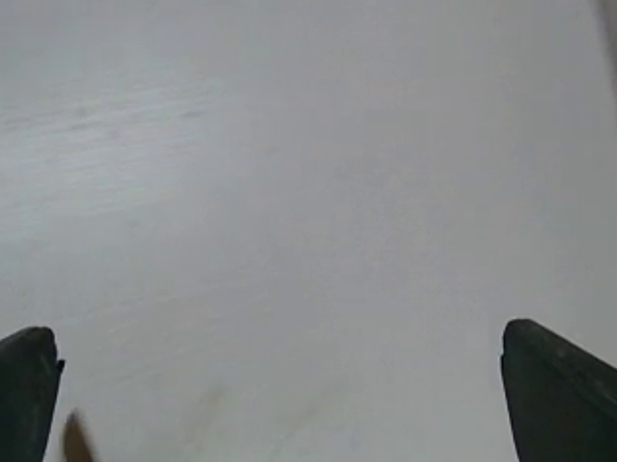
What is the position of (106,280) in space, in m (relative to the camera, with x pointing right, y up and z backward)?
(-0.098, -0.024, -0.376)

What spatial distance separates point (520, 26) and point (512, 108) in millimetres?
58

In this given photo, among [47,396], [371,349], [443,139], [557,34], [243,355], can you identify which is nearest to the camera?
[47,396]

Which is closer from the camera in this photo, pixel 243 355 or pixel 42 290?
pixel 42 290

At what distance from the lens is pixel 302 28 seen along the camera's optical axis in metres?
0.44

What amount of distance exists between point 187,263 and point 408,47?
0.636ft

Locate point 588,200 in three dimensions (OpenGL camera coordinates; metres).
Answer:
(0.193, 0.021, -0.535)

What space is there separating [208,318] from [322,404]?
0.269 feet

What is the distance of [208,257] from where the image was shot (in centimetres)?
40.1

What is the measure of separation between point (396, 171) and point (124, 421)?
0.688 ft

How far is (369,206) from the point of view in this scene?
0.45 m

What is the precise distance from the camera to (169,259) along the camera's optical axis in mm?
392

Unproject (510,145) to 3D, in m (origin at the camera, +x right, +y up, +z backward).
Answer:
(0.131, 0.055, -0.505)

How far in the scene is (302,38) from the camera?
17.28 inches

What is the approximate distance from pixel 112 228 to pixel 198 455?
122mm

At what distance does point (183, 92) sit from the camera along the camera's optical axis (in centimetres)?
40.3

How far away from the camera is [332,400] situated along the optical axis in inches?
16.84

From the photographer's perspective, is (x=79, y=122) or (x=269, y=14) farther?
(x=269, y=14)

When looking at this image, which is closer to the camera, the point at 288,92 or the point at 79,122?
the point at 79,122

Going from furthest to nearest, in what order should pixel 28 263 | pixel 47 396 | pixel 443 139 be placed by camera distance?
pixel 443 139 → pixel 28 263 → pixel 47 396

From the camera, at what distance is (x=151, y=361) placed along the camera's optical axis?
38.3cm

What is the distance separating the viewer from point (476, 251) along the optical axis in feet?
1.59

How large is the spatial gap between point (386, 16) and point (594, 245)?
215 mm
